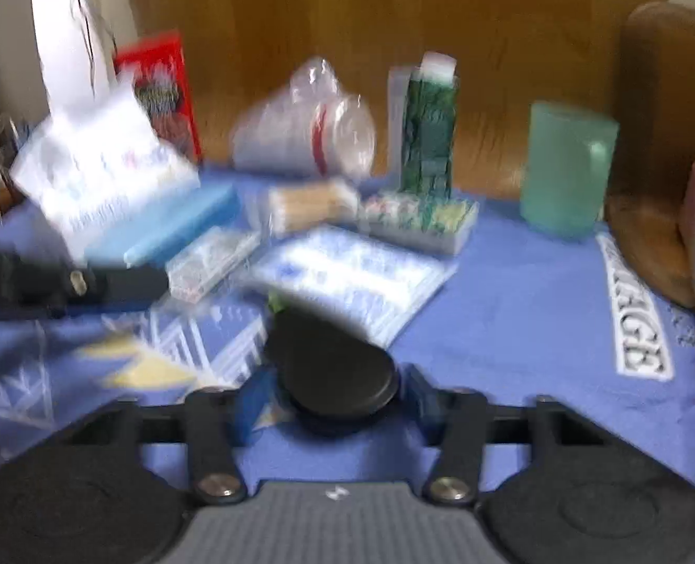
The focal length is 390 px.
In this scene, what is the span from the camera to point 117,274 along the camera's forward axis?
131mm

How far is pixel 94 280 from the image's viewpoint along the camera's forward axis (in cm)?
12.3

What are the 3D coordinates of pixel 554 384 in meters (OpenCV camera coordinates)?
(0.094, 0.046, 0.156)

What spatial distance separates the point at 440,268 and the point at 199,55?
19.55 inches

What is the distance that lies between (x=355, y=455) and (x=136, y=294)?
0.104m

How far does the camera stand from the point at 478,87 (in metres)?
0.352

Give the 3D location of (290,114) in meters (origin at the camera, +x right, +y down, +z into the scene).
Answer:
(-0.057, -0.172, 0.372)

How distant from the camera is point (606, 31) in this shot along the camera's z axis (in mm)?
249

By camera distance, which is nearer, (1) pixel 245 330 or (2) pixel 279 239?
(1) pixel 245 330

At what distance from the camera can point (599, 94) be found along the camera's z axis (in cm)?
29.0

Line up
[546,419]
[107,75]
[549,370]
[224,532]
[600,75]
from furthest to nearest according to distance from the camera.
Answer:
[107,75] > [600,75] > [549,370] > [546,419] > [224,532]

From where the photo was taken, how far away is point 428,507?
0.053m

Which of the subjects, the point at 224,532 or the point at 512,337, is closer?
the point at 224,532

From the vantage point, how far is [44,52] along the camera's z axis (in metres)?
0.448

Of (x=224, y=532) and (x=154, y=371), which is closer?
(x=224, y=532)

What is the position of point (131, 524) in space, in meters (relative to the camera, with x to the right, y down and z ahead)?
(-0.031, 0.036, 0.043)

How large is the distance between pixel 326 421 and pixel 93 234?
0.765 feet

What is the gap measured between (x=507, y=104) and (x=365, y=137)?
15.4 centimetres

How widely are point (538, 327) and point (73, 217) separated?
1.017ft

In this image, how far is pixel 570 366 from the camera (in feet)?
0.532

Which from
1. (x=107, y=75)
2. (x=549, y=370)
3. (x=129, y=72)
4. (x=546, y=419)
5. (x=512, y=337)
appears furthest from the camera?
(x=107, y=75)

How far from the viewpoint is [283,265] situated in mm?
224

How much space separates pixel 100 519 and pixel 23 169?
0.934 feet
